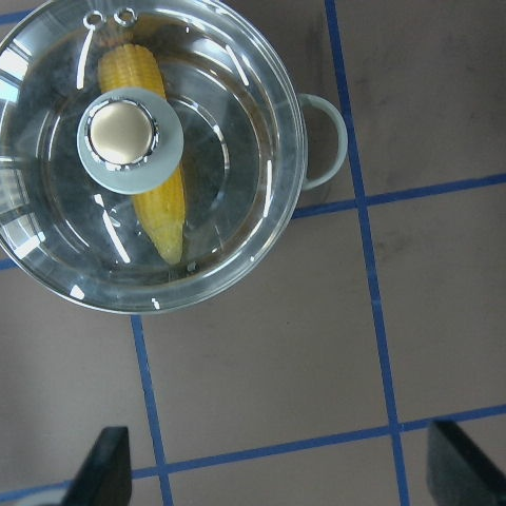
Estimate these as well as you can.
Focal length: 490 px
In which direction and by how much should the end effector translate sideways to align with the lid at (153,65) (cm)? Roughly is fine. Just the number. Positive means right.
-8
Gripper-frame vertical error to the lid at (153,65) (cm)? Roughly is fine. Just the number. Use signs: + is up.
18
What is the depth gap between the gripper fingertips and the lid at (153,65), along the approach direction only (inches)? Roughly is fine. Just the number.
10
